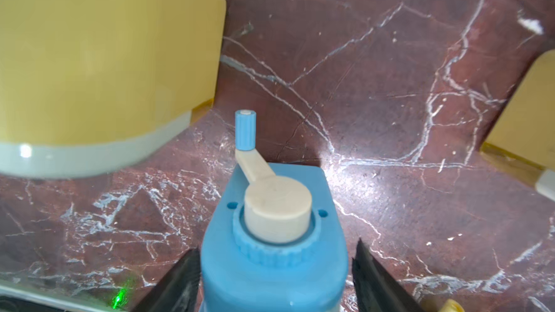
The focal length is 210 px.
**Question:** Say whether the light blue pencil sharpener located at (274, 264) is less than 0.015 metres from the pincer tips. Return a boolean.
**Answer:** false

